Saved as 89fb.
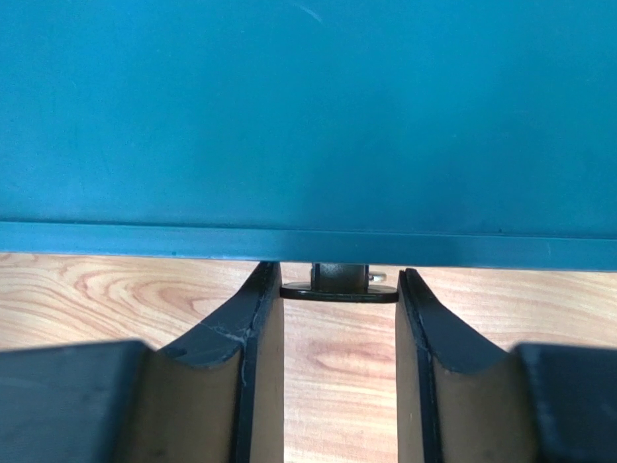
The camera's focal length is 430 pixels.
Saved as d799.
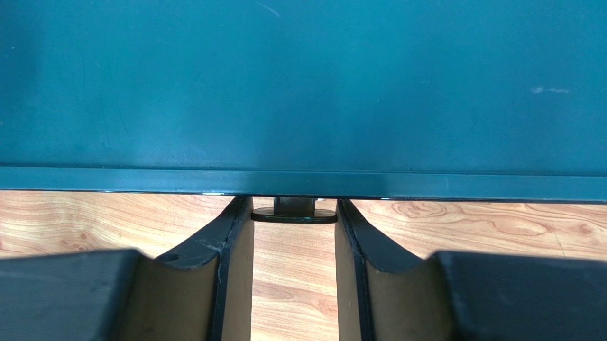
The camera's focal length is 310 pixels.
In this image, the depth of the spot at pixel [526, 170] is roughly 10.2 centimetres.
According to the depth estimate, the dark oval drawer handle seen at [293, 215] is 11.6 centimetres from the camera.
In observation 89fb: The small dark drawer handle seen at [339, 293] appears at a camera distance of 11.1 centimetres.
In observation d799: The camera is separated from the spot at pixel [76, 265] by 3.4 centimetres.
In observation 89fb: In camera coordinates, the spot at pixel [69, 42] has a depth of 11.4 centimetres.
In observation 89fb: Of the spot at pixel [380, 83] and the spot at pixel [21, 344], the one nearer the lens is the spot at pixel [380, 83].
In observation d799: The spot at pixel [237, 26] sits 10.6 centimetres from the camera.
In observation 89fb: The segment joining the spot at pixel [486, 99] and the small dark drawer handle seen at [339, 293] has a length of 6.1 centimetres.
